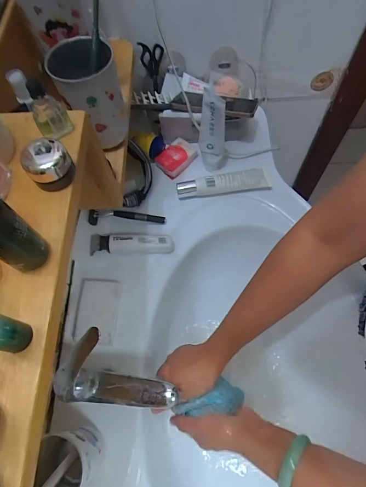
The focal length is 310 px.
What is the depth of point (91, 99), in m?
0.35
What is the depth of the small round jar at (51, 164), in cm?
24.4
